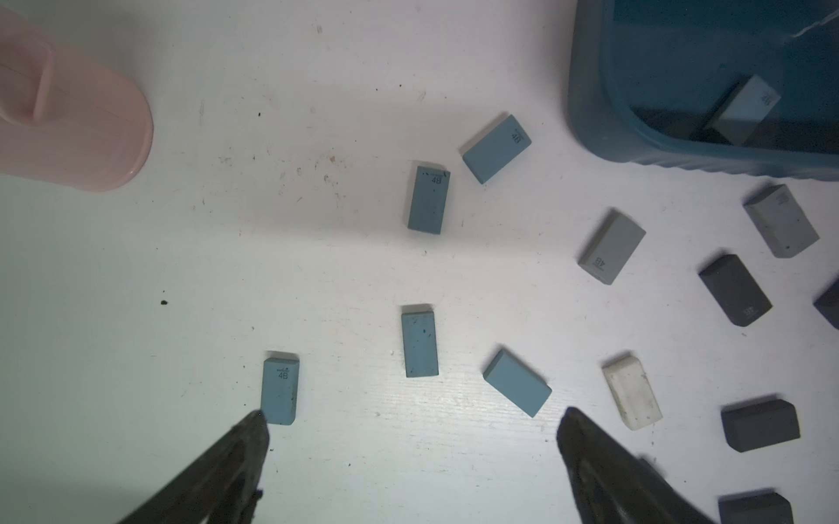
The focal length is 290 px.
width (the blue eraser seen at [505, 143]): 24 mm
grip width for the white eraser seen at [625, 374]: 27 mm
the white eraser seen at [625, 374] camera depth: 214 mm
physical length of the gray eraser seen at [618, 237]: 46 mm
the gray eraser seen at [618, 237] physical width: 27 mm
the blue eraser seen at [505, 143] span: 46 mm
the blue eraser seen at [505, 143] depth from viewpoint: 213 mm
